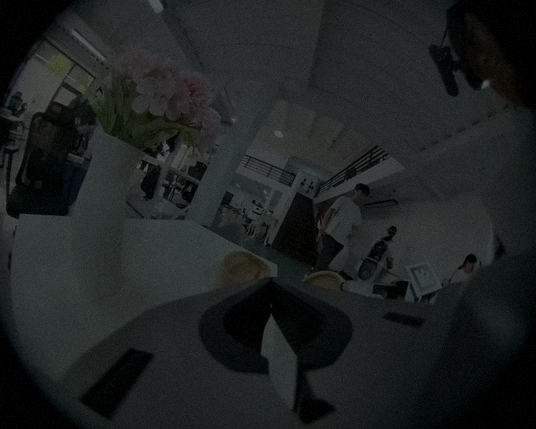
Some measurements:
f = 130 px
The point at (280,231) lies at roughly 122 inches from the camera.
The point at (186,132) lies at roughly 5 inches from the camera.
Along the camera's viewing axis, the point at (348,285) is 8 inches out.
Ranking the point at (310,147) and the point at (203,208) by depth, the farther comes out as the point at (310,147).
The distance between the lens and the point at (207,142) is 6 inches.
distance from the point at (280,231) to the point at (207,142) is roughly 118 inches
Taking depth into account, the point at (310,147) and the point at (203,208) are 185 inches apart.
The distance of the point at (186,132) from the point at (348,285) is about 15 inches.
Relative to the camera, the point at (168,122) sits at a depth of 4 inches.
